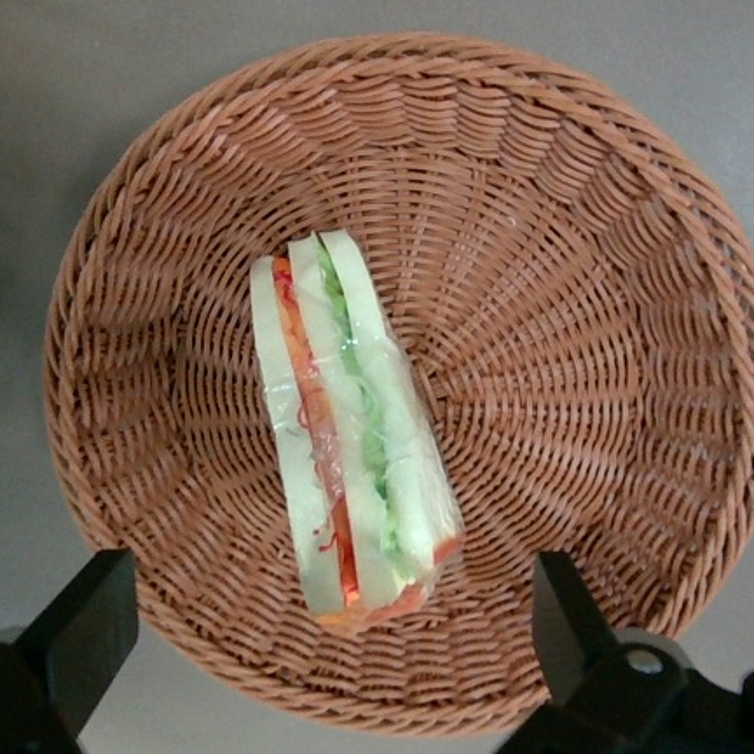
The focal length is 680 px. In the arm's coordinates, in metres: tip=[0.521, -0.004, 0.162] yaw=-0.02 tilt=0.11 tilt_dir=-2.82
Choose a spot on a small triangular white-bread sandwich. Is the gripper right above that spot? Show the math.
Small triangular white-bread sandwich: at (376, 522)
Where the gripper would land: (368, 473)
Gap right in the picture ≈ 0.003 m
Gap up in the picture ≈ -0.012 m
Picture right, in the arm's axes = (cos(yaw), sin(yaw)) = (cos(-0.02), sin(-0.02)) = (1.000, -0.020)
Picture up, in the arm's axes = (-sin(yaw), cos(yaw)) = (0.020, 1.000)
Move = gap right × picture right + gap up × picture up = 0.003 × (1.000, -0.020) + (-0.012) × (0.020, 1.000) = (0.003, -0.012) m
Target = tip + move = (0.521, -0.004) + (0.003, -0.012) = (0.524, -0.016) m
Length of the move = √(0.003² + (-0.012)²) = 0.012 m
Lined up (within 0.02 m)? 0.012 < 0.02, so yes
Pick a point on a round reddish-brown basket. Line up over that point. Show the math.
Round reddish-brown basket: at (566, 273)
Where the gripper would land: (368, 473)
Gap right in the picture ≈ 0.074 m
Gap up in the picture ≈ 0.055 m
Picture right, in the arm's axes = (cos(yaw), sin(yaw)) = (cos(-0.02), sin(-0.02)) = (1.000, -0.020)
Picture up, in the arm's axes = (-sin(yaw), cos(yaw)) = (0.020, 1.000)
Move = gap right × picture right + gap up × picture up = 0.074 × (1.000, -0.020) + 0.055 × (0.020, 1.000) = (0.075, 0.054) m
Target = tip + move = (0.521, -0.004) + (0.075, 0.054) = (0.596, 0.050) m
Length of the move = √(0.075² + 0.054²) = 0.092 m
Lined up before moving (within 0.02 m)? 0.092 ≥ 0.02, so no
